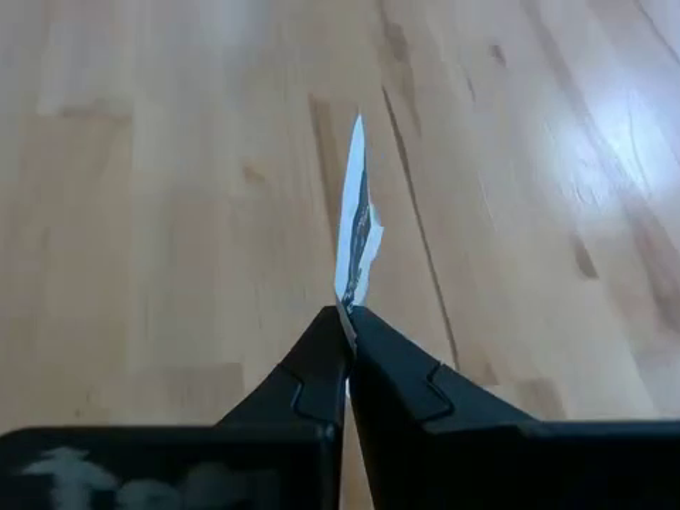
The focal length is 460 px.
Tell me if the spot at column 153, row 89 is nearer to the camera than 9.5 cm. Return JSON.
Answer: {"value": false}
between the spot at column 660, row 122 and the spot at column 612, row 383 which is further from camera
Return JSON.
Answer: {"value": "spot at column 660, row 122"}
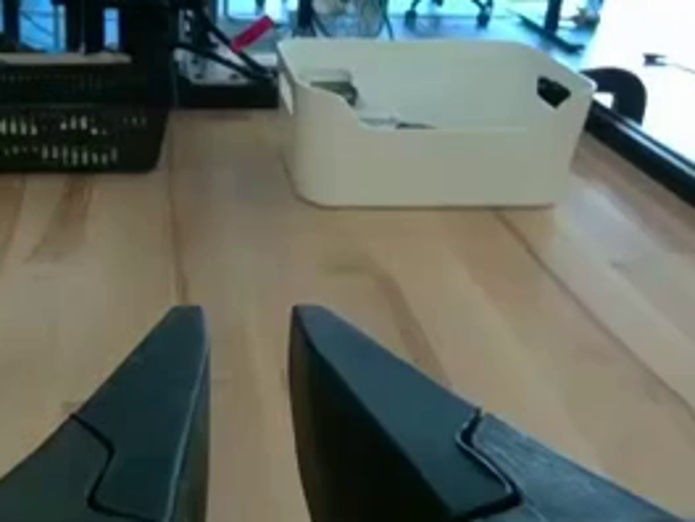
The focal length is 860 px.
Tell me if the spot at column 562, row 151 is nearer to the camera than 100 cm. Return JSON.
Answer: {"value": true}
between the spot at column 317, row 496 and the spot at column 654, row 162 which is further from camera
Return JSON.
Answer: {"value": "spot at column 654, row 162"}
